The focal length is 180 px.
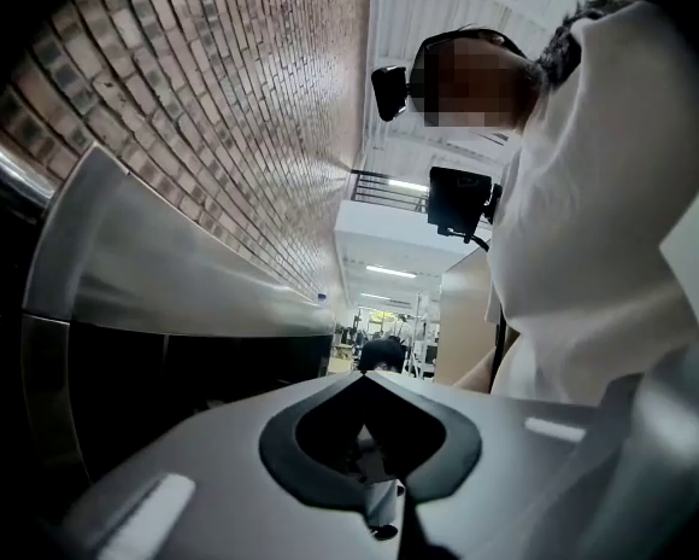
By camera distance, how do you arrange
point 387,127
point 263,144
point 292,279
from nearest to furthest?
point 263,144
point 292,279
point 387,127

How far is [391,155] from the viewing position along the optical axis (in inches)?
165.75

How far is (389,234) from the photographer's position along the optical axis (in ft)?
9.08

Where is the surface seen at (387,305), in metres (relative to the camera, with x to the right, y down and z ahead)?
(1.006, 0.690, 4.717)

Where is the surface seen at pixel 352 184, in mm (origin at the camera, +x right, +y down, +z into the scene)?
(48, -1874, 3312)

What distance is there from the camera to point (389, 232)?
2776 mm

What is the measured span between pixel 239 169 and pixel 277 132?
0.39 m

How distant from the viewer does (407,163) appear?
432.4 centimetres

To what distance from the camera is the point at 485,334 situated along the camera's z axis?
3.272 feet

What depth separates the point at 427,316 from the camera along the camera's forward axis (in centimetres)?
309.6

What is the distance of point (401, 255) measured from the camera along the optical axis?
3.22 m

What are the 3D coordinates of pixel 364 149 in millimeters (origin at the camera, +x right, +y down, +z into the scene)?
(353, -3308, 4009)

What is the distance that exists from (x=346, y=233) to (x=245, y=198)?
2.19m

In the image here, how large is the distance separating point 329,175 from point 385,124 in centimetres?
302.0

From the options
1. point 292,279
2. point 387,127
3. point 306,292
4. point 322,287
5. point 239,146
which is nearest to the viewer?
point 239,146

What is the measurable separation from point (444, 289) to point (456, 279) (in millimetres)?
249

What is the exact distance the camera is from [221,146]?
513mm

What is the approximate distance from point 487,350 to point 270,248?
4.992 ft

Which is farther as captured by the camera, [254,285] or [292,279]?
[292,279]

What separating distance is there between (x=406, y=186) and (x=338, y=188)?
5.192 ft

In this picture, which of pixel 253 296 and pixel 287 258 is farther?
pixel 287 258

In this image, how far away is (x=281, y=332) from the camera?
0.28 metres

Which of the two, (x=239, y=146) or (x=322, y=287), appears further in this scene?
(x=322, y=287)
